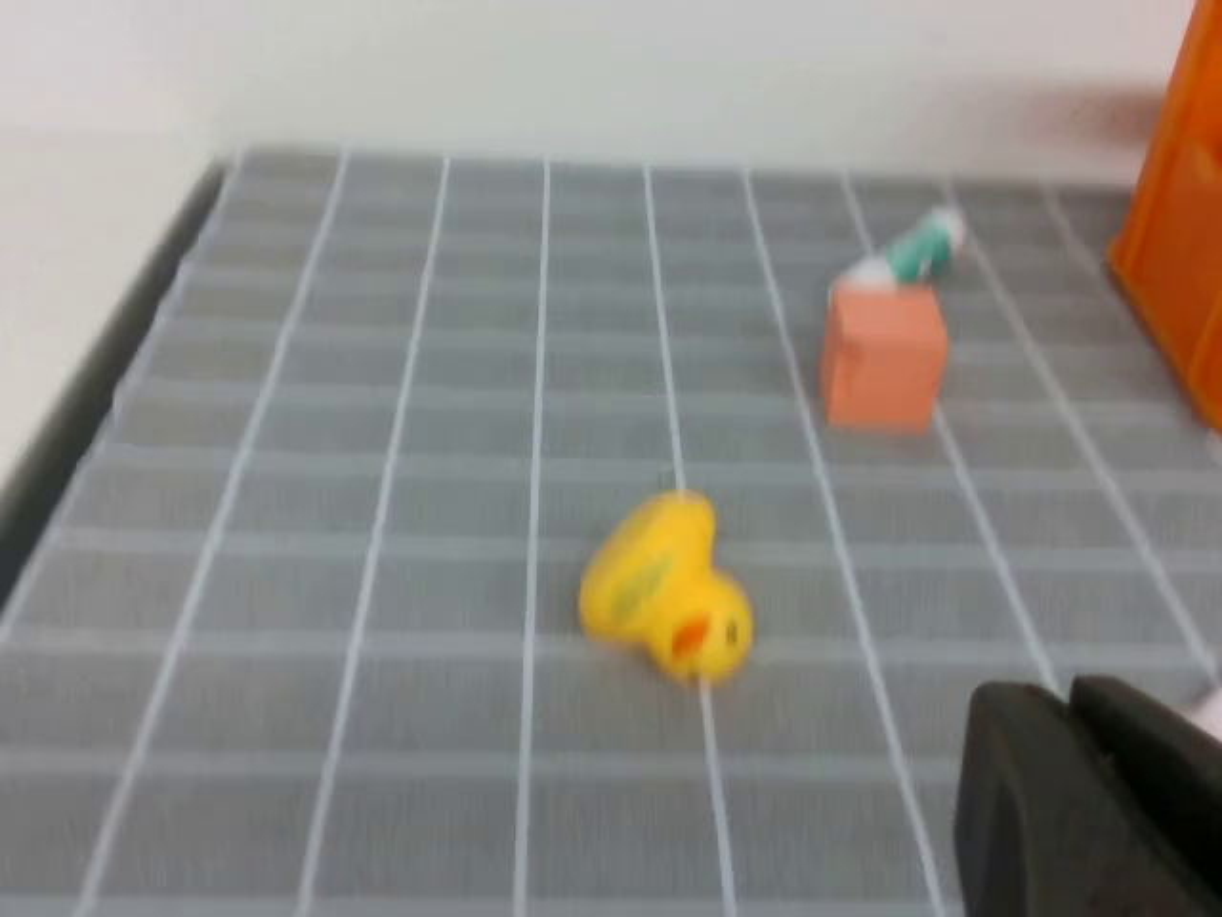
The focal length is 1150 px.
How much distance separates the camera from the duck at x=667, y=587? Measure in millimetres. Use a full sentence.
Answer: Seen from the camera, the duck at x=667, y=587 lies at a depth of 307 millimetres.
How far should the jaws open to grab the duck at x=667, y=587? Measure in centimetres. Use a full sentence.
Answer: Width-wise, the duck at x=667, y=587 comes in at 4 centimetres.
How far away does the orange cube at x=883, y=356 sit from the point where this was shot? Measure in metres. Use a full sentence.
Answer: Looking through the camera, the orange cube at x=883, y=356 is about 0.40 metres away.
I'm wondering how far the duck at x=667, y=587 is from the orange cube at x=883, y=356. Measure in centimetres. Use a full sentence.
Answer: Between the orange cube at x=883, y=356 and the duck at x=667, y=587, the distance is 14 centimetres.
